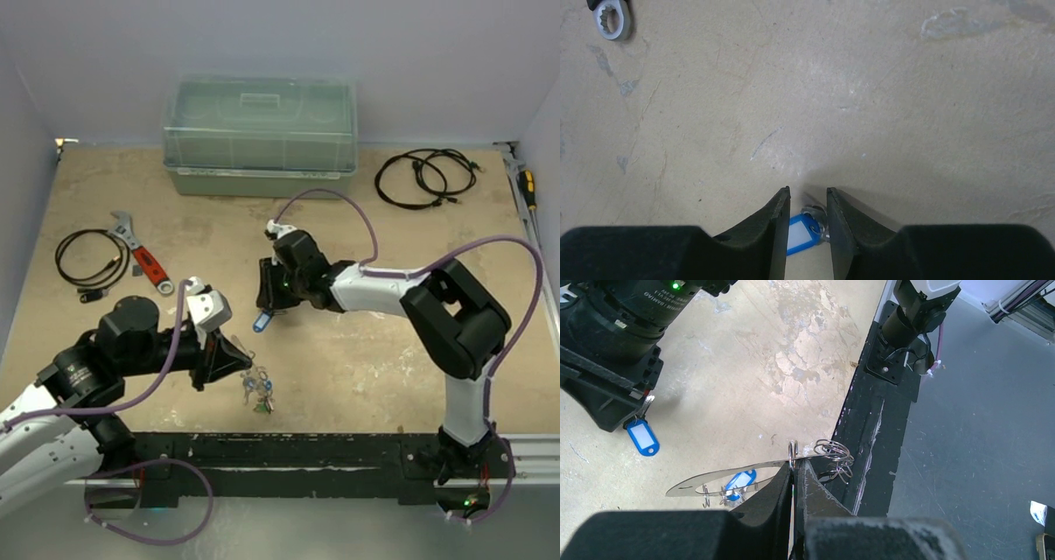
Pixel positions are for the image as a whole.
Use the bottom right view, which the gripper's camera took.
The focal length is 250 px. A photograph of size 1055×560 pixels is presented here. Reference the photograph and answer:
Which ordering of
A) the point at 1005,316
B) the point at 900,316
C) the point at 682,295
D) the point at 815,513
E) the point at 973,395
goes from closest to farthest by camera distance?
the point at 815,513 → the point at 682,295 → the point at 900,316 → the point at 973,395 → the point at 1005,316

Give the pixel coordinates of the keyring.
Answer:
(717, 478)

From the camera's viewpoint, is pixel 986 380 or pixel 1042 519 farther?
pixel 986 380

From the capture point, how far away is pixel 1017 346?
62.1cm

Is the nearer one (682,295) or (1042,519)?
(682,295)

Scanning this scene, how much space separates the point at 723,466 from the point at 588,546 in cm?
30.7

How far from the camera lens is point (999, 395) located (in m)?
0.532

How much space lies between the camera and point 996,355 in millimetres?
579

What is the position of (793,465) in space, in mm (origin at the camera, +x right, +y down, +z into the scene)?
(-9, 23, 133)

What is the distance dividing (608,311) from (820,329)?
0.329m

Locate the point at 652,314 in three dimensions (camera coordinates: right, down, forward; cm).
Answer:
(-12.8, -8.6, 19.9)

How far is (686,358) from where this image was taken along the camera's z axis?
359mm

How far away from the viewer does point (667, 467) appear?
302mm

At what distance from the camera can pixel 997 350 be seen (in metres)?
0.589

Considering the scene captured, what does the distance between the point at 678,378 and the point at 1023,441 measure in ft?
2.106

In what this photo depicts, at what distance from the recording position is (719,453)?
1.070 ft

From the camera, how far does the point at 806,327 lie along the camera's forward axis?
0.448m

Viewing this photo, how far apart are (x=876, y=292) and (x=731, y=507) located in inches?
20.20
